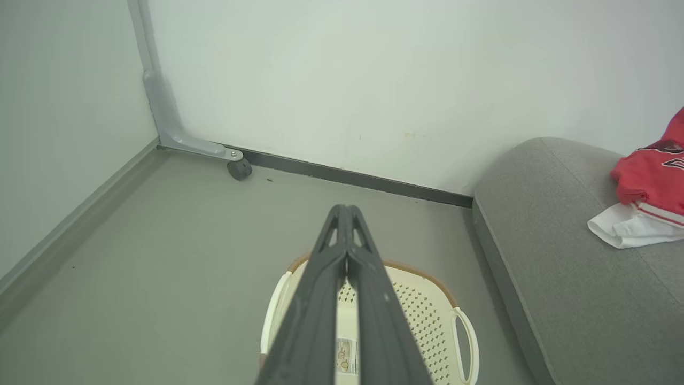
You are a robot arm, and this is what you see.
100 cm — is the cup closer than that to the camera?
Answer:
I can't tell, because I don't see any cup.
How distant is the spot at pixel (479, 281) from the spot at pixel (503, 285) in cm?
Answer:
About 8.4 cm, straight-line.
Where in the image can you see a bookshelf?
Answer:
No bookshelf in view, so I can't say.
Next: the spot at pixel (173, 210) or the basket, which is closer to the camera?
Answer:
The nearer one is the basket.
